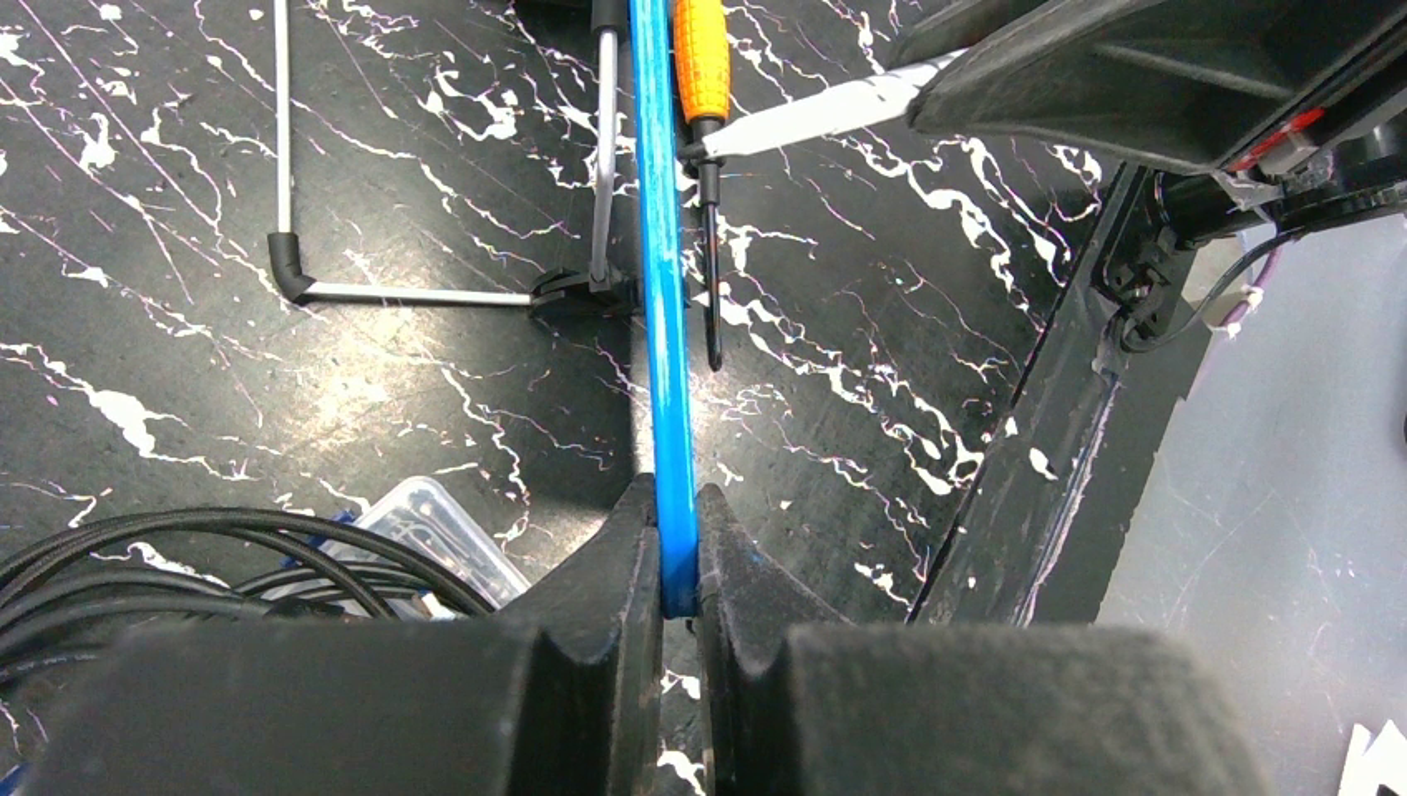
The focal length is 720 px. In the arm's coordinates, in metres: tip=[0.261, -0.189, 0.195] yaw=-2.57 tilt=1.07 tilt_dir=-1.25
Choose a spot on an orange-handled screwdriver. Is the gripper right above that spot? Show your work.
Orange-handled screwdriver: at (705, 87)
Going straight down, the gripper lands at: (514, 495)
Error right in the image ~ 0.077 m
Error up in the image ~ 0.193 m
Image right, in the arm's axes = (cos(yaw), sin(yaw)) = (cos(-2.57), sin(-2.57)) = (-0.841, -0.541)
Image up, in the arm's axes = (-sin(yaw), cos(yaw)) = (0.541, -0.841)
Move = error right * image right + error up * image up = 0.077 * (-0.841, -0.541) + 0.193 * (0.541, -0.841) = (0.040, -0.204) m
Goal = tip + move = (0.261, -0.189) + (0.040, -0.204) = (0.301, -0.393) m
Distance to move = sqrt(0.040**2 + (-0.204)**2) = 0.208 m
Lined up (within 0.02 m)? 0.208 >= 0.02, so no
